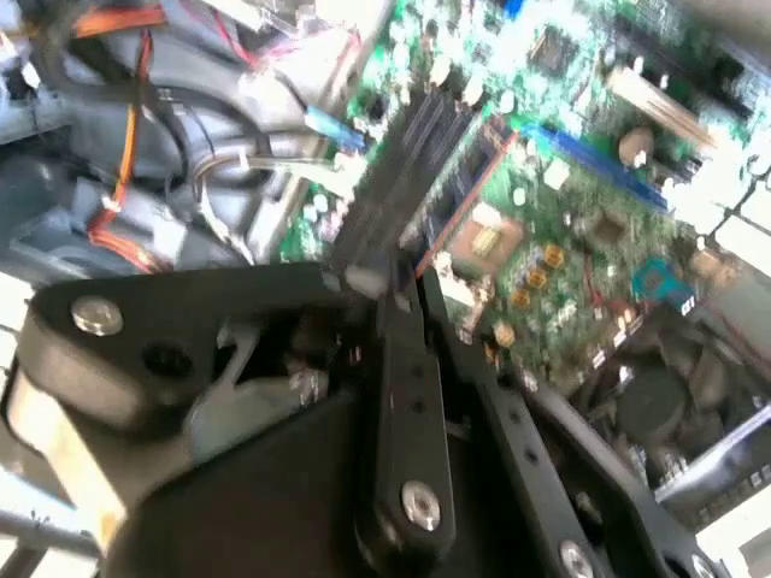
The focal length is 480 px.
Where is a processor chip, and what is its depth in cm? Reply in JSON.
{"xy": [552, 54], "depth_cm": 26.1}
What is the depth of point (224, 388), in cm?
8.7
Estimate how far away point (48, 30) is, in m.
0.167
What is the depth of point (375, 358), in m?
0.093
